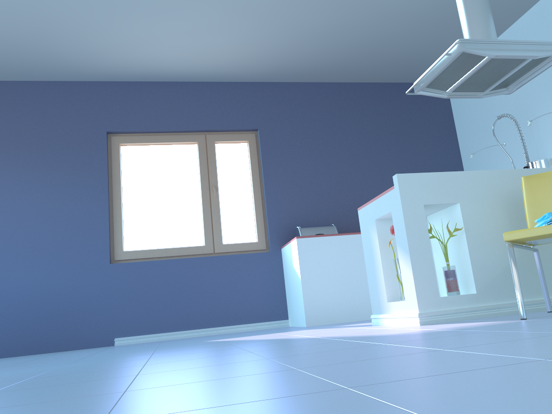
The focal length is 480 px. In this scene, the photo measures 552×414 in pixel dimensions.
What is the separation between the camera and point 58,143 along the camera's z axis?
14.5 feet

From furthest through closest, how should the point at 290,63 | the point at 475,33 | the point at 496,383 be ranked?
the point at 290,63 > the point at 475,33 > the point at 496,383

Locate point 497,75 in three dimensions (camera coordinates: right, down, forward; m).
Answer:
(1.52, -0.90, 3.27)

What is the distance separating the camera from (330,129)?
5.04 m

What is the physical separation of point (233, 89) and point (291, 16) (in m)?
1.18

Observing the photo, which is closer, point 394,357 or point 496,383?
point 496,383

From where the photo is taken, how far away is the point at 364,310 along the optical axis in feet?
13.2

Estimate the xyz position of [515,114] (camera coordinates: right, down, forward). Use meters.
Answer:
(2.22, -0.86, 4.44)

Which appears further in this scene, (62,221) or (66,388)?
(62,221)

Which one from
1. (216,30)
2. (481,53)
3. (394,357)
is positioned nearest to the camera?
(394,357)

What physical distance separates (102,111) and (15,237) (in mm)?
1397

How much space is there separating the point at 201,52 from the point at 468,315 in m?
3.18

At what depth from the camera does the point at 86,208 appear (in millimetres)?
4347

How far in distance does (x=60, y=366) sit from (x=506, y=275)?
7.47 feet

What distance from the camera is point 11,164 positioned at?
170 inches

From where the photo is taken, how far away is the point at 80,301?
4.15 meters

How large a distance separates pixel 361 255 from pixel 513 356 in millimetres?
3178

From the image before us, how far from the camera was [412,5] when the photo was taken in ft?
13.0

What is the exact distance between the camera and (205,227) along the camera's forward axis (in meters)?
4.57

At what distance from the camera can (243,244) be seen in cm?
460

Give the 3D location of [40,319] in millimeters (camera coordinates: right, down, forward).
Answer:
(-2002, 954, 4058)

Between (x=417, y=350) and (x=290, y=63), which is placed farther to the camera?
(x=290, y=63)

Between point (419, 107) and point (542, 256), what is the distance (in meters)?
3.02
